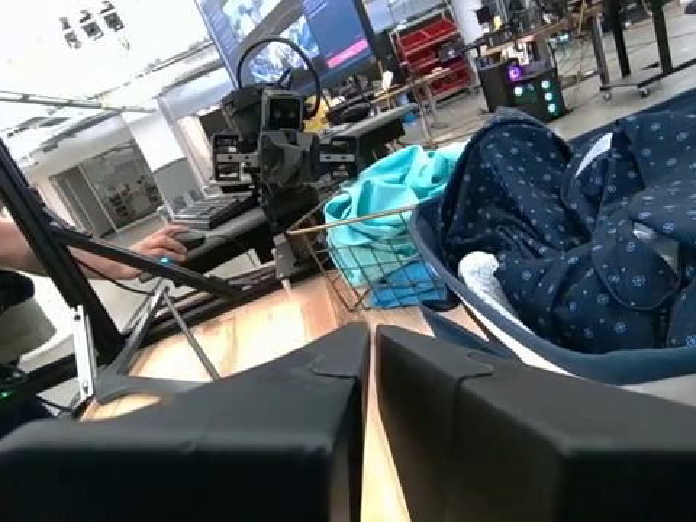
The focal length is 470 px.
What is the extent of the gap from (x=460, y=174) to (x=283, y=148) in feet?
0.793

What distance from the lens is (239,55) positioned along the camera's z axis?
1.426 metres

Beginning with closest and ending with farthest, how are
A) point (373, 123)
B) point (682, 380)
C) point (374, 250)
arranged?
point (682, 380), point (374, 250), point (373, 123)

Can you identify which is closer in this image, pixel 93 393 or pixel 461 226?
pixel 461 226

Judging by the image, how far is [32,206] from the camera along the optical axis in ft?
2.230

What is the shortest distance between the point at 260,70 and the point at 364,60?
0.487m

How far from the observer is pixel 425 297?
1.734ft

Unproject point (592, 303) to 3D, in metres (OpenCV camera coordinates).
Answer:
(0.115, 0.020, 0.224)

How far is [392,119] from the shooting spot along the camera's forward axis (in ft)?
3.966

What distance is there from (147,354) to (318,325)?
0.324m

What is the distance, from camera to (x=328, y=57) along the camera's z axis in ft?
3.615

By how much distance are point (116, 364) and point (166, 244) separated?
0.332m

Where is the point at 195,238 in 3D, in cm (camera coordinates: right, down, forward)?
(-34.0, -5.0, 102.9)

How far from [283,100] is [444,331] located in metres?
0.408

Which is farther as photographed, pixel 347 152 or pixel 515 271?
pixel 347 152

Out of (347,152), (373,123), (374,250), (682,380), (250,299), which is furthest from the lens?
(373,123)

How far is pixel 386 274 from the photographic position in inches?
20.94

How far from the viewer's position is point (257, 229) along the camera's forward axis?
1071 mm

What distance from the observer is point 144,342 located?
759mm

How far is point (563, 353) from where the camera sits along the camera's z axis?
177 millimetres

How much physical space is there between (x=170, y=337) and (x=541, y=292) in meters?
0.652

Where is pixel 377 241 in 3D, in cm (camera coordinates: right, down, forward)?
(3.2, -2.1, 51.3)

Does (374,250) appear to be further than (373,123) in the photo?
No
